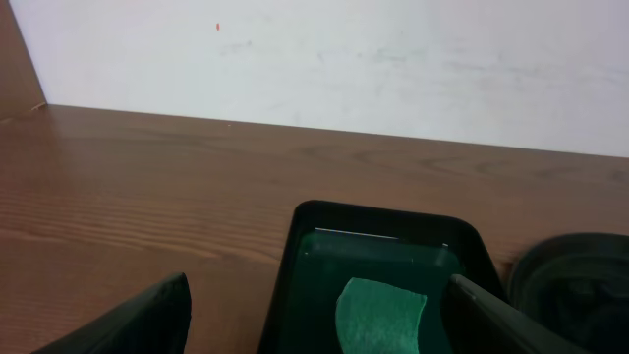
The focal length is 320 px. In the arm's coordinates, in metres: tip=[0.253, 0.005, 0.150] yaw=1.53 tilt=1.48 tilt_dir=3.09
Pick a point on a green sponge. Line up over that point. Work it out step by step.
Green sponge: pixel (378, 309)
Where the gripper would land: below the picture
Gap right in the picture ≈ 0.059 m
Gap up in the picture ≈ 0.091 m
Picture right, in the arm's axes = (cos(yaw), sin(yaw)) = (cos(1.53), sin(1.53)) = (0.041, 0.999)
Picture up, in the arm's axes = (-sin(yaw), cos(yaw)) = (-0.999, 0.041)
Move = gap right × picture right + gap up × picture up = 0.059 × (0.041, 0.999) + 0.091 × (-0.999, 0.041) = (-0.088, 0.063) m
Target = tip + move = (0.253, 0.005) + (-0.088, 0.063) = (0.165, 0.068) m
Length of the move = √((-0.088)² + 0.063²) = 0.108 m
Already lined up (within 0.02 m)? 0.108 ≥ 0.02, so no
